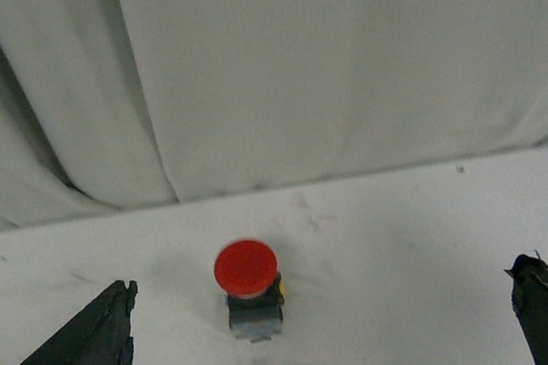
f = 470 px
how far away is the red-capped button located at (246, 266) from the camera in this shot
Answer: It's about 27.9 centimetres away.
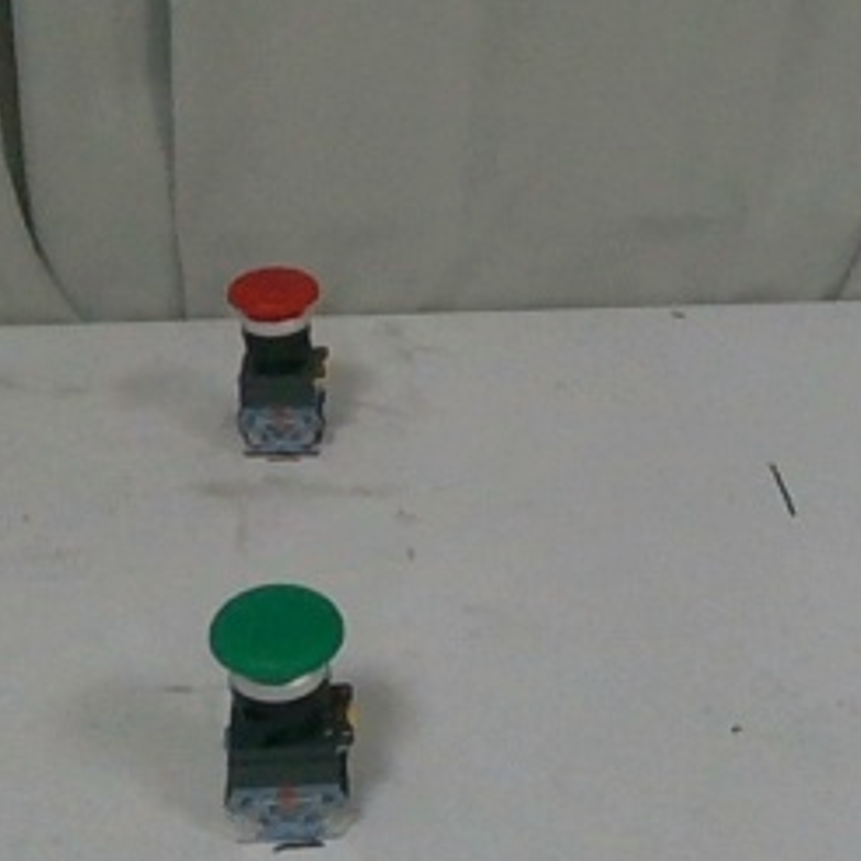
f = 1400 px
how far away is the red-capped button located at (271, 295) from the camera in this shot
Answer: It's about 57.1 centimetres away.
